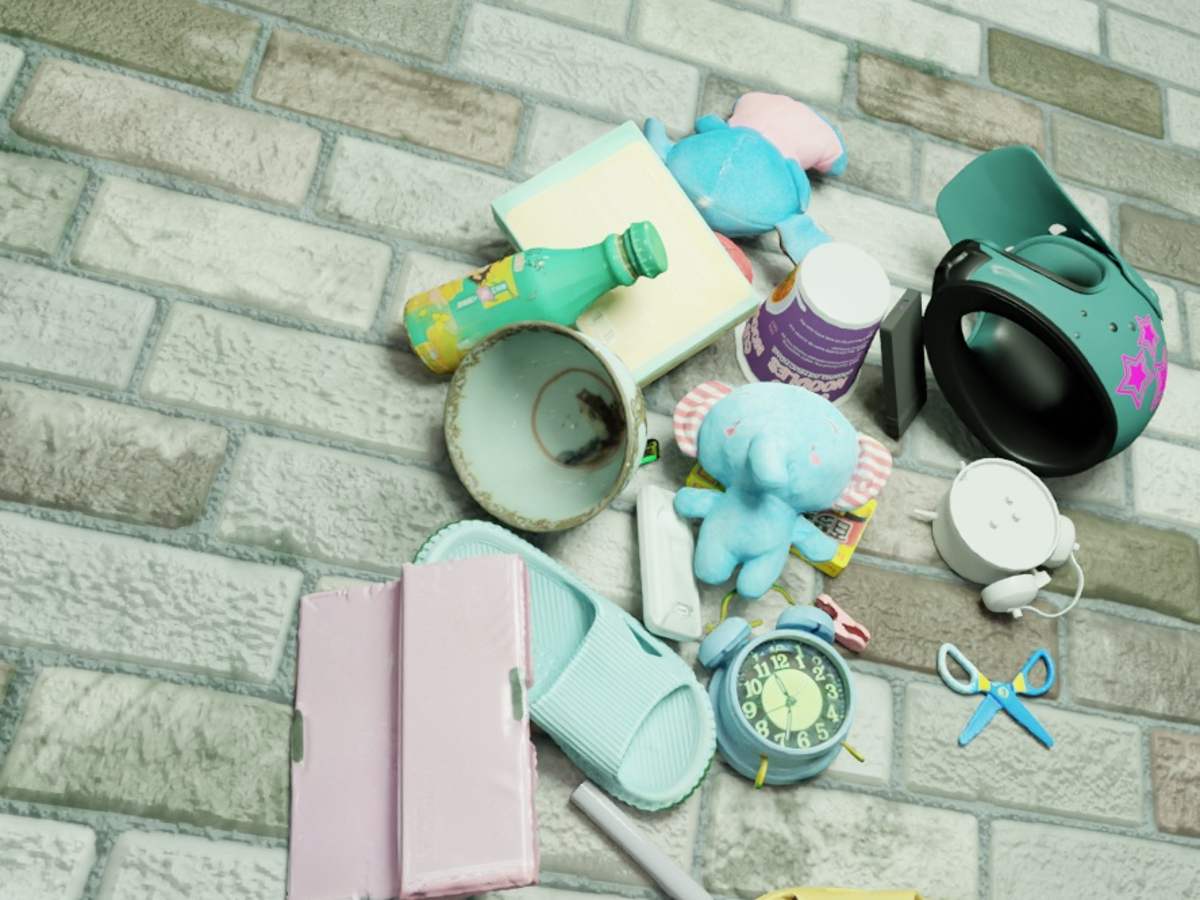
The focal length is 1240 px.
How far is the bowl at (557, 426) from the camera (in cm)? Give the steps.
Endpoints: (545, 322), (545, 533)
Actual size ≈ 16.5 cm
Size in pixels = 533 − 322 = 211 px
Distance = focal length × actual size / size in pixels = 1240 × 16.5 / 211 = 97.0 cm
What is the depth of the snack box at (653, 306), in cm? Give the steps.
Endpoints: (560, 160), (697, 353)
Actual size ≈ 19.8 cm
Size in pixels = √((697 − 560)² + (353 − 160)²) = 237 px
Distance = focal length × actual size / size in pixels = 1240 × 19.8 / 237 = 103.6 cm
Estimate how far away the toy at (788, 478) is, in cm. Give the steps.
Endpoints: (676, 492), (880, 492)
Actual size ≈ 16.2 cm
Size in pixels = 880 − 676 = 204 px
Distance = focal length × actual size / size in pixels = 1240 × 16.2 / 204 = 98.5 cm
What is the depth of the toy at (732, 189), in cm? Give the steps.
Endpoints: (653, 149), (847, 150)
Actual size ≈ 18.0 cm
Size in pixels = √((847 − 653)² + (150 − 149)²) = 194 px
Distance = focal length × actual size / size in pixels = 1240 × 18.0 / 194 = 115.1 cm
